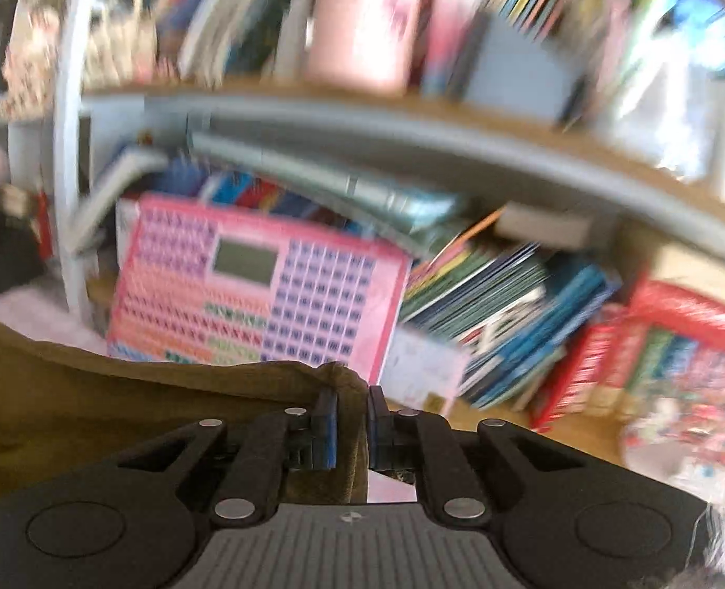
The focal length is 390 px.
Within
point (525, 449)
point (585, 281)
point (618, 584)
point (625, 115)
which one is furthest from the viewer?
point (585, 281)

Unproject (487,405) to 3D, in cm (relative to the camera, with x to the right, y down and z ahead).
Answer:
(13.4, 11.8, 39.3)

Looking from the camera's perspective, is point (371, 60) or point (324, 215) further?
point (324, 215)

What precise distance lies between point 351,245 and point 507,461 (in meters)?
0.309

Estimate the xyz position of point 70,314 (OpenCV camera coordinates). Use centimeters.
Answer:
(-43.9, 2.8, 47.2)

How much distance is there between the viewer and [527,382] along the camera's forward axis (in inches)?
14.92

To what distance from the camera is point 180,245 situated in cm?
39.4

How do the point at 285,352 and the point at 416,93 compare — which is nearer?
the point at 416,93

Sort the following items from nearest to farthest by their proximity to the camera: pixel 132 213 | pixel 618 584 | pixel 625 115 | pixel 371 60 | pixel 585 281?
pixel 618 584 < pixel 625 115 < pixel 371 60 < pixel 585 281 < pixel 132 213

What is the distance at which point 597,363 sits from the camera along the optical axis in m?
0.369

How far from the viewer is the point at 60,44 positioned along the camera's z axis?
0.355 metres

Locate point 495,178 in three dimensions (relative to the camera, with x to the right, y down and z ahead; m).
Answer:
(0.146, -0.127, 0.399)

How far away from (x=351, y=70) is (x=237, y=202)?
8.40 inches

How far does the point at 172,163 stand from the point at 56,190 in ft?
0.613

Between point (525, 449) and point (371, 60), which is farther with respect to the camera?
point (371, 60)

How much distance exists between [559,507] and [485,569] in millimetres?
19

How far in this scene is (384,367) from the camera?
15.22 inches

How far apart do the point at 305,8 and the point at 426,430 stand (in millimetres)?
323

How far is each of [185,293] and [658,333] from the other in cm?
51.0

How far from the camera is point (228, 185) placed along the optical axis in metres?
0.420

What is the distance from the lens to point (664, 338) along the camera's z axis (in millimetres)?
325

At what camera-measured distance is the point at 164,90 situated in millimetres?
331

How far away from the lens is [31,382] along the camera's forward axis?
13.3cm
